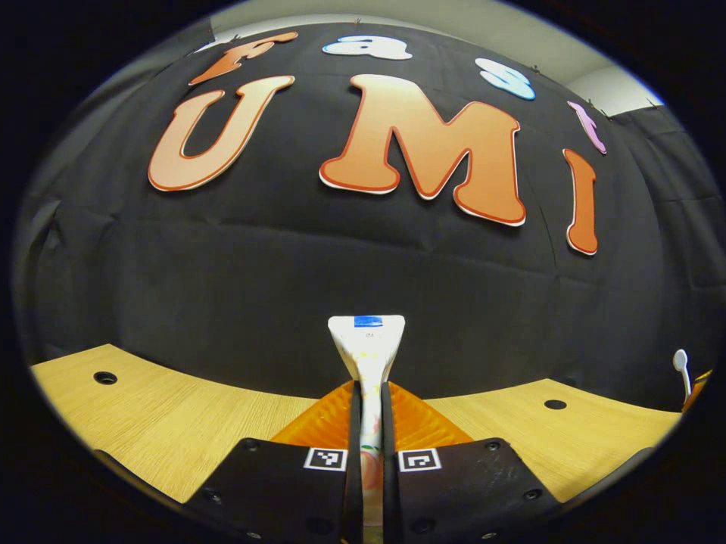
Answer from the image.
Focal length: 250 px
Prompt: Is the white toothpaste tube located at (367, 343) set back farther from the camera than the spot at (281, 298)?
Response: No.

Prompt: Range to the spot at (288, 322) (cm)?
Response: Depth: 36.8cm.

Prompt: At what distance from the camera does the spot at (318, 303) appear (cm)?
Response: 37.0cm, roughly.

